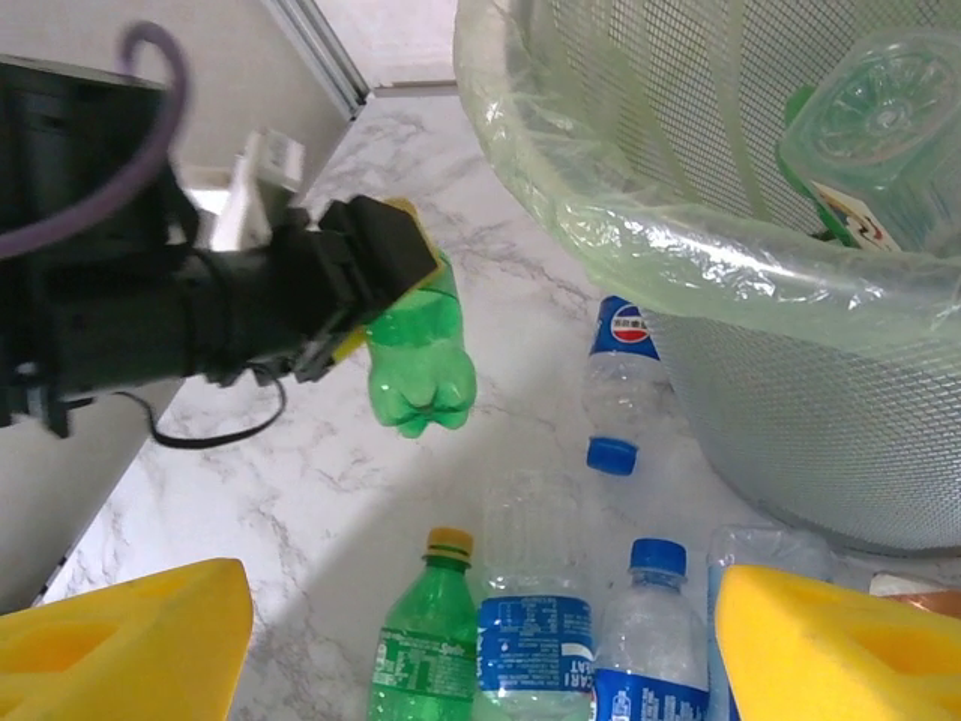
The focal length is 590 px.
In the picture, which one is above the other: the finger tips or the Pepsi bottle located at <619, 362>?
the Pepsi bottle located at <619, 362>
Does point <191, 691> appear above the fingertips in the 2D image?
no
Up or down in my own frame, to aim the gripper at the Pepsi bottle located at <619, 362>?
down
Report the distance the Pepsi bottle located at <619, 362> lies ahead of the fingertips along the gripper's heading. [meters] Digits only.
0.274
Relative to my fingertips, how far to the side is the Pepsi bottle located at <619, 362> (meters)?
right: 0.085
